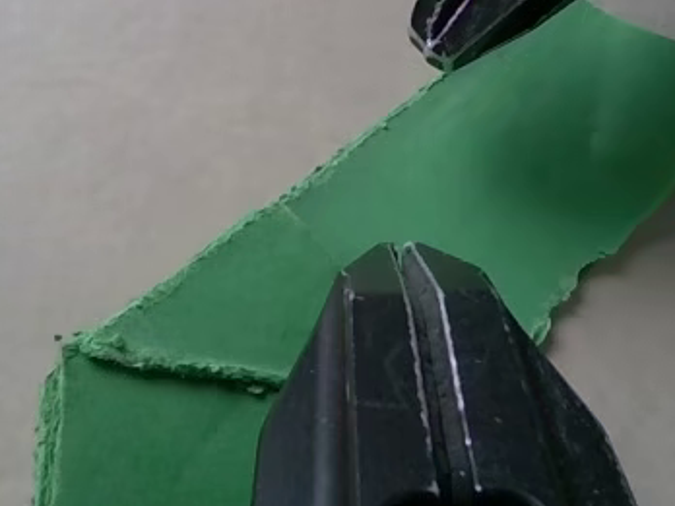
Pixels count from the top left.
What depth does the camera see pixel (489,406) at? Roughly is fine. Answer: Around 6 cm
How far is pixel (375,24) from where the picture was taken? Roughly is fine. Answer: Around 14 cm
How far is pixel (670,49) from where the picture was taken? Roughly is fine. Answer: Around 14 cm
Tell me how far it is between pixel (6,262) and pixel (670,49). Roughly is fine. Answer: Around 12 cm
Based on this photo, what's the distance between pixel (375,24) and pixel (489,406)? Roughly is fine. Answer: Around 10 cm
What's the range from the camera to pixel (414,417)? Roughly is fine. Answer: Around 6 cm
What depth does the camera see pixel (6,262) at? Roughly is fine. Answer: Around 11 cm
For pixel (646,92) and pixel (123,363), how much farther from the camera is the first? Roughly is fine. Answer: Around 4 cm
